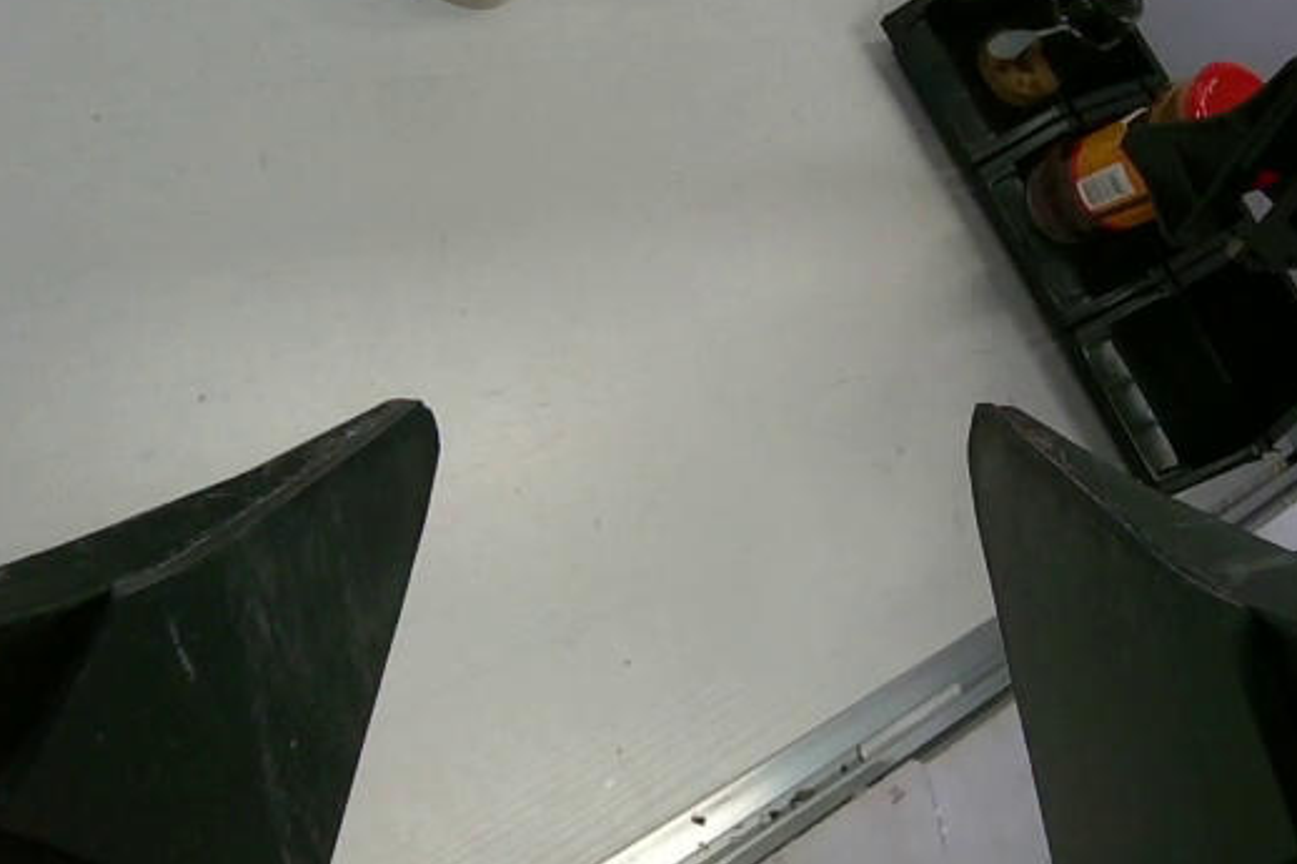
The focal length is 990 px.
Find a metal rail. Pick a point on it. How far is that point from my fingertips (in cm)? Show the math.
Where the fingertips would meet: pixel (696, 423), depth ≈ 14.9 cm
Metal rail: pixel (827, 767), depth ≈ 47.8 cm
Forward = object depth - fingertip depth = 47.8 - 14.9 = 32.9 cm
Right of the fingertips ≈ 5.2 cm
Down from the fingertips ≈ 20.5 cm
Total distance = √(forward² + right² + down²) = √(32.9² + 5.2² + 20.5²) = 39.1 cm
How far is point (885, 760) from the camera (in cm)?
49.2
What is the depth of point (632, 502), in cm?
48.3
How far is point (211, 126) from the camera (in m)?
0.456
